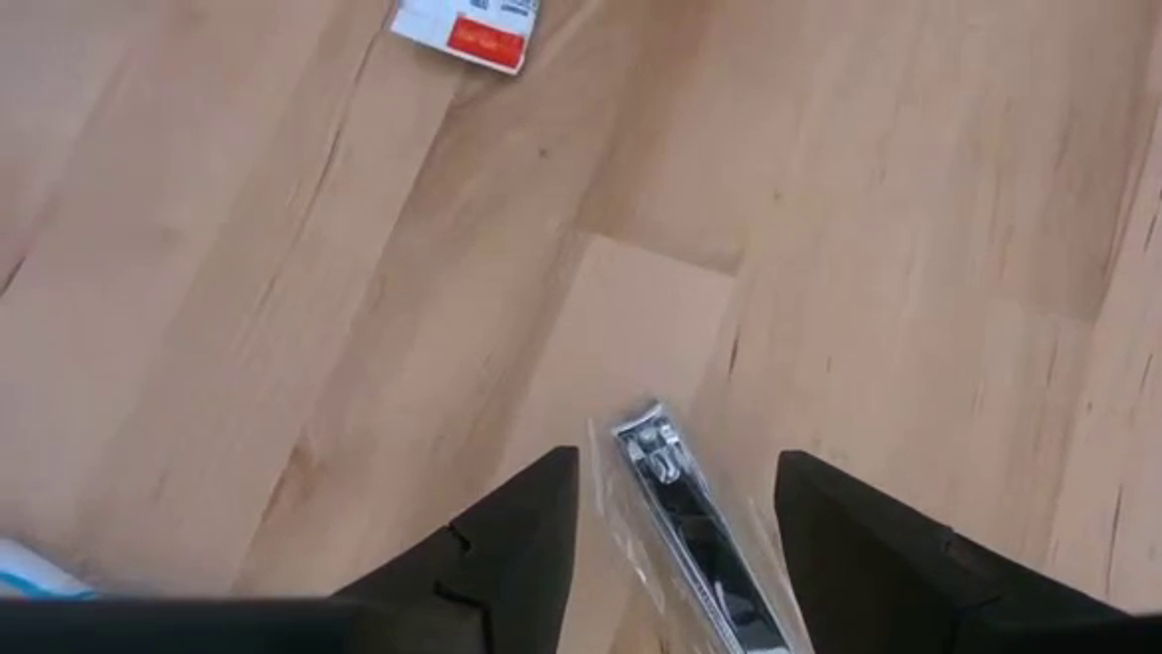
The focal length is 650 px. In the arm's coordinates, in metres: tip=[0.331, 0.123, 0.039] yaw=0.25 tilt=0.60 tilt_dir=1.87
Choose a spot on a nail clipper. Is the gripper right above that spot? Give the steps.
Nail clipper: pixel (696, 537)
Spot straight below the gripper: (682, 485)
Gap right in the picture ≈ 0.003 m
Gap up in the picture ≈ -0.011 m
Picture right, in the arm's axes = (cos(yaw), sin(yaw)) = (cos(0.25), sin(0.25)) = (0.969, 0.247)
Picture up, in the arm's axes = (-sin(yaw), cos(yaw)) = (-0.247, 0.969)
Move = gap right × picture right + gap up × picture up = 0.003 × (0.969, 0.247) + (-0.011) × (-0.247, 0.969) = (0.006, -0.010) m
New position = tip + move = (0.331, 0.123) + (0.006, -0.010) = (0.337, 0.113) m
Distance to move = √(0.006² + (-0.010)²) = 0.012 m
Lined up (within 0.02 m)? 0.012 < 0.02, so yes
